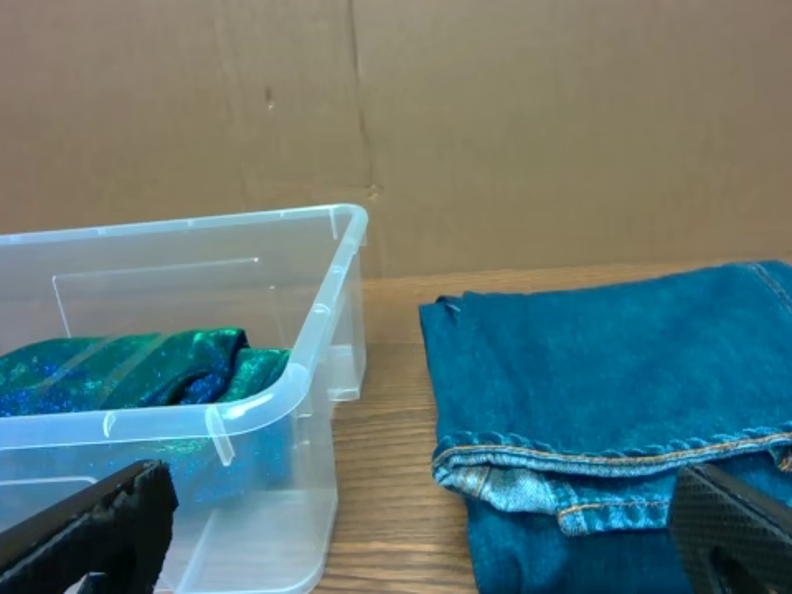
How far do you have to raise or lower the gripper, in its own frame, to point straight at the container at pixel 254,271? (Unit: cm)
down: 10.3
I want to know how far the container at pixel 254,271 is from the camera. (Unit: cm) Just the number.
46.4
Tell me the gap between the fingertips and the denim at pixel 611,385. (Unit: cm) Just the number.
27.0
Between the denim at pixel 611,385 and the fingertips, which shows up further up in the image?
the denim at pixel 611,385
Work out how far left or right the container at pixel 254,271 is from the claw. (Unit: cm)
left: 14.6
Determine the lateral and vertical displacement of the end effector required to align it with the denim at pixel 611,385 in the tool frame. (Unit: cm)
right: 11.8, down: 12.0
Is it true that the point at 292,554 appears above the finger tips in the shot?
no
